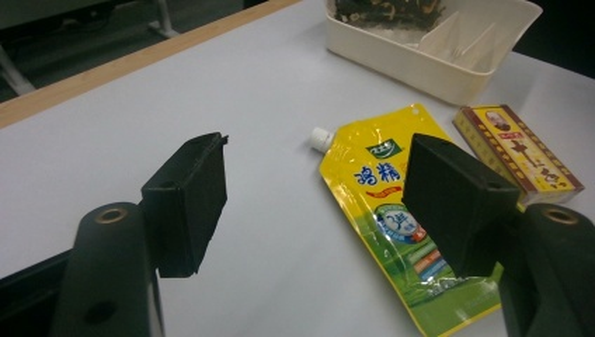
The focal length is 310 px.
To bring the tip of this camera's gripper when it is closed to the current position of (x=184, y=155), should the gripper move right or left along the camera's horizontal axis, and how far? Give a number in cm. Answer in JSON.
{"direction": "left", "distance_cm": 3.8}

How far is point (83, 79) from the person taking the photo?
15.06 inches

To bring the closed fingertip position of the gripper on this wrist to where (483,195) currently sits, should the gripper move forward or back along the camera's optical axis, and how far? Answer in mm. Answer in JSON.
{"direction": "back", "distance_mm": 35}

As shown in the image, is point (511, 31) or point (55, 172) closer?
point (55, 172)

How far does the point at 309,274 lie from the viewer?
22.4 cm

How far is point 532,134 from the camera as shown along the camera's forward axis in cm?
31.4

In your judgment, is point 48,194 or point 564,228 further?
point 48,194

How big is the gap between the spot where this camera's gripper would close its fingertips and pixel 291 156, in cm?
19.4

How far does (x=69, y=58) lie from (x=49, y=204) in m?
1.723

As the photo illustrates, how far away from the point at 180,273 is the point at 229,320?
0.139 m

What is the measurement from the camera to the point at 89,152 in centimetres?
28.4

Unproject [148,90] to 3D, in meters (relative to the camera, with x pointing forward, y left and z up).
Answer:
(0.352, 0.173, 0.091)

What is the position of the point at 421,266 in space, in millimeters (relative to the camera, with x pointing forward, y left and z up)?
(213, -87, -68)

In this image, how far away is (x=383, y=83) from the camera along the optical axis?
400 millimetres

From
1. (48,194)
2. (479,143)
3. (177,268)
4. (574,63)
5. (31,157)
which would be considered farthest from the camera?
(574,63)

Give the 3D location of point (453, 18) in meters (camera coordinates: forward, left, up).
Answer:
(0.416, -0.215, 0.206)

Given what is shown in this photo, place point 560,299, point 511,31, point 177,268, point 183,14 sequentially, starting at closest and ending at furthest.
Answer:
point 560,299, point 177,268, point 511,31, point 183,14

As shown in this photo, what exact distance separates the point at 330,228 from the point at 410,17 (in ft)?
1.087

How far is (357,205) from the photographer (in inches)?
9.88

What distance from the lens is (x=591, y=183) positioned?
12.14 inches

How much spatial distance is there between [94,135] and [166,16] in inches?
66.74

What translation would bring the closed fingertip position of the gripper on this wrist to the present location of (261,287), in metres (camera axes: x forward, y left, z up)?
(0.107, 0.030, -0.088)

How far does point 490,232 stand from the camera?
0.076m

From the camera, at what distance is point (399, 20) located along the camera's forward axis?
1.370 feet

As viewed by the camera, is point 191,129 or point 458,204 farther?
point 191,129

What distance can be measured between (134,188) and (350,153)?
7.73 inches

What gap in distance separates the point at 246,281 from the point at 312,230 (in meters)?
0.065
